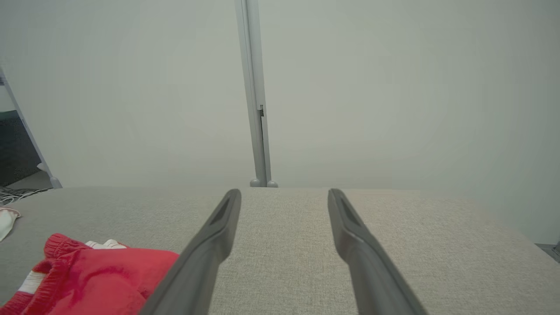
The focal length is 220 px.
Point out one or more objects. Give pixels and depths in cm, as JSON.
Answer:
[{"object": "garment", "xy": [92, 276], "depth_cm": 20.5}]

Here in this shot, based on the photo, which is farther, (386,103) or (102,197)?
(386,103)

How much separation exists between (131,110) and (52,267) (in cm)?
72.4

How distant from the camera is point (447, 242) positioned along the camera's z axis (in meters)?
0.283

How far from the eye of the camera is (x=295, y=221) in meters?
0.339

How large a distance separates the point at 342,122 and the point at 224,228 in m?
0.631

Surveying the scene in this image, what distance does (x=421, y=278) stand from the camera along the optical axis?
233 mm

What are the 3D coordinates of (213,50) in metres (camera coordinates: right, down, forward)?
(-0.196, -0.374, 0.644)

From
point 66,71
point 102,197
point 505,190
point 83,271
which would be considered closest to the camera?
point 83,271

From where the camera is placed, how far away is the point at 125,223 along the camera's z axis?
13.95 inches

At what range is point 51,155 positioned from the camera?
92.9 centimetres

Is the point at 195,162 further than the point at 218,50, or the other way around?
the point at 195,162

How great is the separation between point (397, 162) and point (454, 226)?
1.265 ft

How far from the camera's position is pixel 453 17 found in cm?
49.4

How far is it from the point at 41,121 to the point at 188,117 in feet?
2.256

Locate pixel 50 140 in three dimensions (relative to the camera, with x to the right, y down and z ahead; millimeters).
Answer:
(-981, -152, 894)

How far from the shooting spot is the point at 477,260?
253 mm

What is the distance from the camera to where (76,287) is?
0.202m
